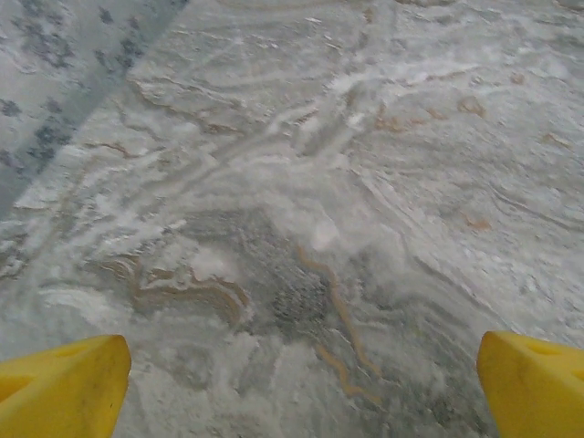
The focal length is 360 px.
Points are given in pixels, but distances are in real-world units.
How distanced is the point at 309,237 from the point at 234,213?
1.61 inches

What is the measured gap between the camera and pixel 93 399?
8.0 cm

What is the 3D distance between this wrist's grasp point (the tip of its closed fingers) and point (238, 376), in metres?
0.052

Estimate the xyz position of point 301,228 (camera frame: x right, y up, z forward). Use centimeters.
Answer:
(0.2, -0.4, 16.5)

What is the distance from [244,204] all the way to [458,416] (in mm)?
123

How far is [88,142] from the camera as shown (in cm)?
22.4

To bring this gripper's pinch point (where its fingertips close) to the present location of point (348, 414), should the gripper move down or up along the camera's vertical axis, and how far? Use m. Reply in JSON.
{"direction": "down", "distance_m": 0.032}

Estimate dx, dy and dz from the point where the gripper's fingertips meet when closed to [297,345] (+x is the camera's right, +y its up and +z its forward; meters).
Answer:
(-0.001, -0.013, 0.044)

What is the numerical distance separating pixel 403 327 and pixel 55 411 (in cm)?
10.9

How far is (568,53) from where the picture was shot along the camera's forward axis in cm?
20.0

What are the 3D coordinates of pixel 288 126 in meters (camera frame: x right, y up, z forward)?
(-0.004, 0.053, 0.204)

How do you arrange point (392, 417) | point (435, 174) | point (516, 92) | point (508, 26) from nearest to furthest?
1. point (392, 417)
2. point (435, 174)
3. point (516, 92)
4. point (508, 26)

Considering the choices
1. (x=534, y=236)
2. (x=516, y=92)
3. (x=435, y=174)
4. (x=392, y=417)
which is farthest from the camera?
(x=516, y=92)

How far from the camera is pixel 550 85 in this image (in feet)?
0.621

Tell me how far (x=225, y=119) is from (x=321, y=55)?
7.9 centimetres

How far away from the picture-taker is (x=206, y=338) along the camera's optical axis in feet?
0.471

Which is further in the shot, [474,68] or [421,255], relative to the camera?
[474,68]

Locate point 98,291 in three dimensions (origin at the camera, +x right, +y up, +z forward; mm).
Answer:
(-91, -33, 164)

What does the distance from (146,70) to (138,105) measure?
0.130 ft

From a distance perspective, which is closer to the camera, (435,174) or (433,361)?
(433,361)

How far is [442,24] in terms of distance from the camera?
0.235 m

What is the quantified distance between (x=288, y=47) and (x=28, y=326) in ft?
0.725

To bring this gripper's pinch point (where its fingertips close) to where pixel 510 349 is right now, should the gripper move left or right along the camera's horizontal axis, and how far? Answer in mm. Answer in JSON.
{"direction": "right", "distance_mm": 46}

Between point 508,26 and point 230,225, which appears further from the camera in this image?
point 508,26

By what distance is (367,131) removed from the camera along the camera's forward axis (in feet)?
0.629

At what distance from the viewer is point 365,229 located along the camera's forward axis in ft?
0.523

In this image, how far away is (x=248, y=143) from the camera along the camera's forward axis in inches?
7.90
